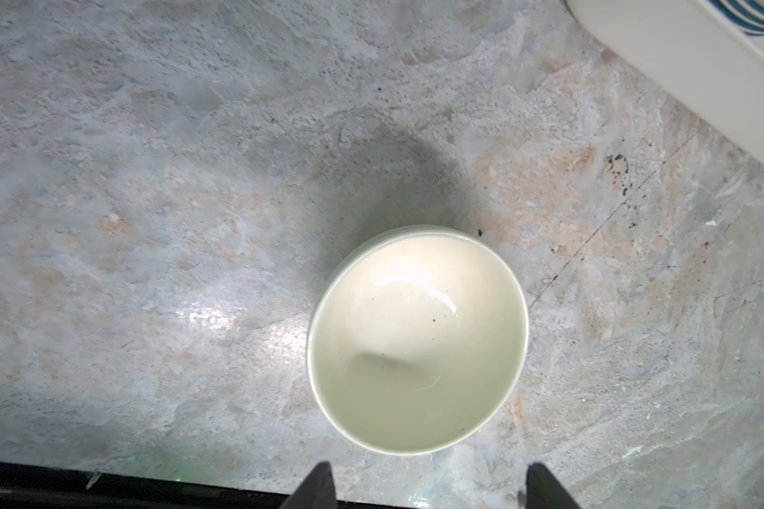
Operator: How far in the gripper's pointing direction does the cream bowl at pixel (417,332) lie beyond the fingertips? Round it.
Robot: Approx. 14 centimetres.
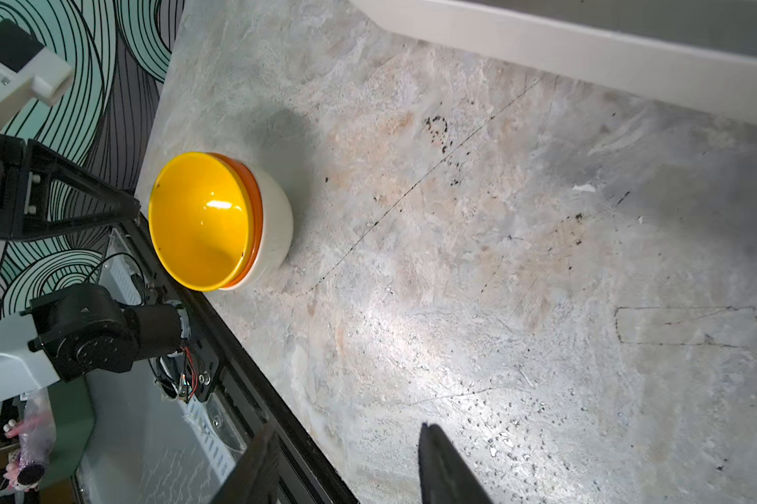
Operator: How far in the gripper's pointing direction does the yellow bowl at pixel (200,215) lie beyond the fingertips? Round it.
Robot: Approx. 25 centimetres.
